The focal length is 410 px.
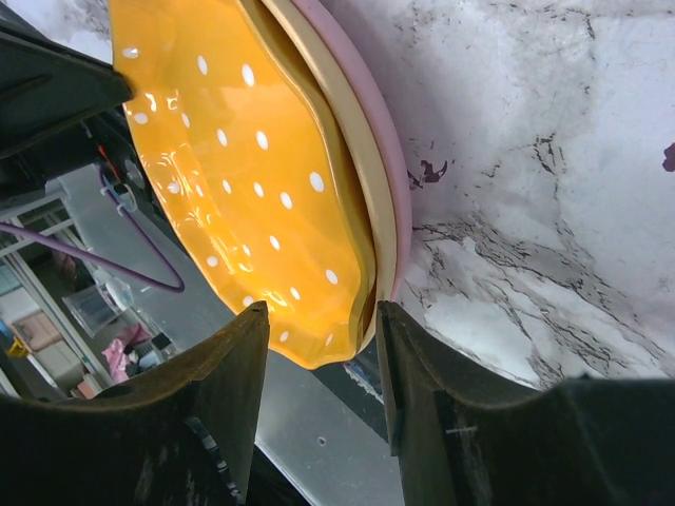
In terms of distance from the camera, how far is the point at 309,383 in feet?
1.25

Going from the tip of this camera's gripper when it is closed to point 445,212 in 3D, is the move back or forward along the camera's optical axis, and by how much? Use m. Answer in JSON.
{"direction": "forward", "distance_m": 0.021}

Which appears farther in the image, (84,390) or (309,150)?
(84,390)

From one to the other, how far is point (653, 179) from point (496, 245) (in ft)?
0.19

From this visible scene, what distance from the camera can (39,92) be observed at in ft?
0.67

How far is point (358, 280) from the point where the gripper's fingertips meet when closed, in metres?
0.03

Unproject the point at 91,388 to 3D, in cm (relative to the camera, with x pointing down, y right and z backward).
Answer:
(63.4, -119.4, -195.7)

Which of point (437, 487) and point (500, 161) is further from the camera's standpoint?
point (500, 161)

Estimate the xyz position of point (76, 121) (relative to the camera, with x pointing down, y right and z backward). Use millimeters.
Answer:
(-72, -142, -220)

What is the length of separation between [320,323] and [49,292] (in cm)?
259.8

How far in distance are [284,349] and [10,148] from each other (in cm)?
17.5

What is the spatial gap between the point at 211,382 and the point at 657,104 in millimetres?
126

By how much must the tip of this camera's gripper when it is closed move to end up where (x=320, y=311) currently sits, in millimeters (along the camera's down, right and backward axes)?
(8, -4, -56)

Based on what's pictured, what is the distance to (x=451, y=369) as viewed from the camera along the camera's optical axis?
0.08 metres

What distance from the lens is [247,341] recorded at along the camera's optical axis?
0.377ft

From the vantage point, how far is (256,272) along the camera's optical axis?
0.24 m

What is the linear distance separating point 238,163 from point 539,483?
0.19 meters

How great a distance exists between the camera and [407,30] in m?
0.14

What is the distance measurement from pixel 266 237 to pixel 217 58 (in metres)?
0.09

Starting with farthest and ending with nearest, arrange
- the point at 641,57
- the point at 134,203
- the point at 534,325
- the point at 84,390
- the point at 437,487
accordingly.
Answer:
1. the point at 84,390
2. the point at 134,203
3. the point at 534,325
4. the point at 641,57
5. the point at 437,487

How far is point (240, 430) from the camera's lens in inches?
4.21

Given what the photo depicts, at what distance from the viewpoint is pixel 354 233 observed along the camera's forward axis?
13.8cm

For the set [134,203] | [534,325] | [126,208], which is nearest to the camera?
[534,325]

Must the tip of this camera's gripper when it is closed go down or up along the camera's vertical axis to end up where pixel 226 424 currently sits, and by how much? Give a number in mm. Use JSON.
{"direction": "down", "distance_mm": 19}

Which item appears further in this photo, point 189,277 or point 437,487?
point 189,277

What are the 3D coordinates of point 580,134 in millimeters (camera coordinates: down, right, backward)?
(-36, 70, -119)

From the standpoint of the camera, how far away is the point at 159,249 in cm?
48.7
